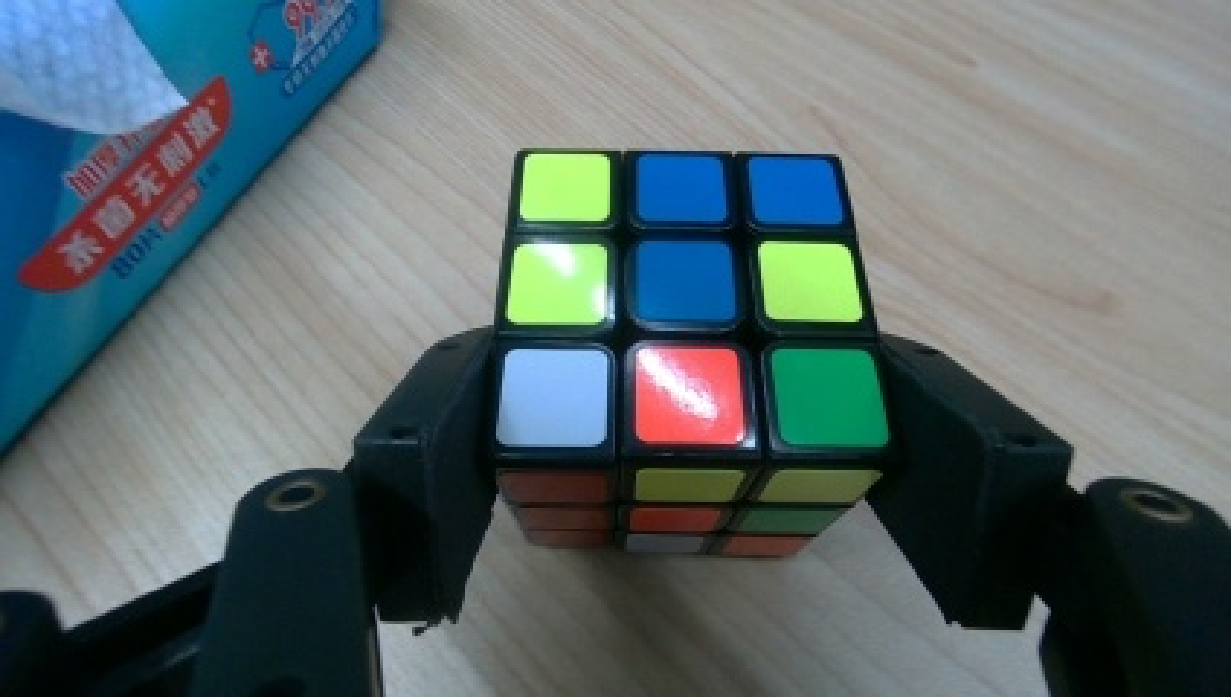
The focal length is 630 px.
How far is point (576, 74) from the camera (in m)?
0.20
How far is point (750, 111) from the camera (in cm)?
19.4
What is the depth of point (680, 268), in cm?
8.5
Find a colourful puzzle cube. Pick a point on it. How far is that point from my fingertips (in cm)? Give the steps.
Where the fingertips would meet: at (664, 384), depth ≈ 11.2 cm
Colourful puzzle cube: at (695, 437), depth ≈ 7.4 cm
Ahead = object depth - fingertip depth = 7.4 - 11.2 = -3.8 cm
Right of the fingertips ≈ 0.1 cm
Down from the fingertips ≈ 0.4 cm
Straight-line distance = √(ahead² + right² + down²) = √((-3.8)² + 0.1² + 0.4²) = 3.8 cm
